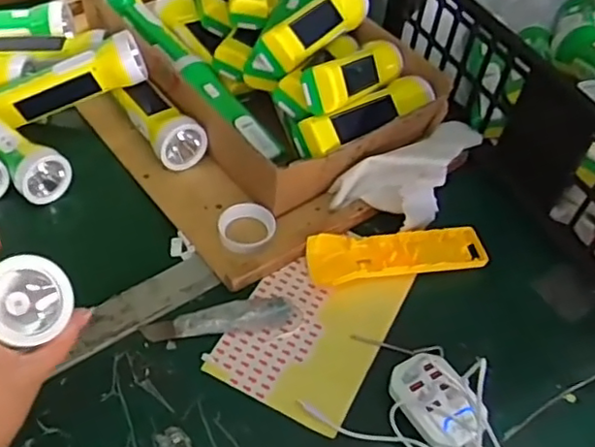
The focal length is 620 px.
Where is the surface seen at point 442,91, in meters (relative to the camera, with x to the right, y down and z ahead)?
(0.146, -0.133, 0.657)

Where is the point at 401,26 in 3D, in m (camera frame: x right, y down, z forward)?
(0.121, -0.231, 0.764)

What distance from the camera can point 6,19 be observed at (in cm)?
73.8

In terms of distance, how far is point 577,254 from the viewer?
603mm

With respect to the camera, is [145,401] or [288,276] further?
[288,276]

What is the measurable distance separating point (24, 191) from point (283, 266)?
0.860ft

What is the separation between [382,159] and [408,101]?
93 mm

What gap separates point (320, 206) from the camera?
62.6cm

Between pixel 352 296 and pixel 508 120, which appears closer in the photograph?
pixel 352 296

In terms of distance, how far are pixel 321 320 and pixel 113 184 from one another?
281 mm

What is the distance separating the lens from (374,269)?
22.13 inches

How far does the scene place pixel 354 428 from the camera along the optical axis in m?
0.478

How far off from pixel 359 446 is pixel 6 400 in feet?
0.850

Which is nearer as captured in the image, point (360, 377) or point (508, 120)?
point (360, 377)

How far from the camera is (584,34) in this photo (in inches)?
25.97

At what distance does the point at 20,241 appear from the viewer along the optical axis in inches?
24.93

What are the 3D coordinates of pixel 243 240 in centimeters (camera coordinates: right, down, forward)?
(-5.3, 1.8, 59.9)

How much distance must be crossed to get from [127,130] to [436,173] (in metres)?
0.334

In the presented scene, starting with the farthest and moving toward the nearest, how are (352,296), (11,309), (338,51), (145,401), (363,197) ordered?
(338,51) → (363,197) → (352,296) → (145,401) → (11,309)

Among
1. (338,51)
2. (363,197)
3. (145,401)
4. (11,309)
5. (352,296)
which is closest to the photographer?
(11,309)

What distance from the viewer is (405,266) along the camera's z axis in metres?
0.566

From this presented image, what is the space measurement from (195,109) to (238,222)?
0.433 feet

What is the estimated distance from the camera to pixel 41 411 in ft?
1.518
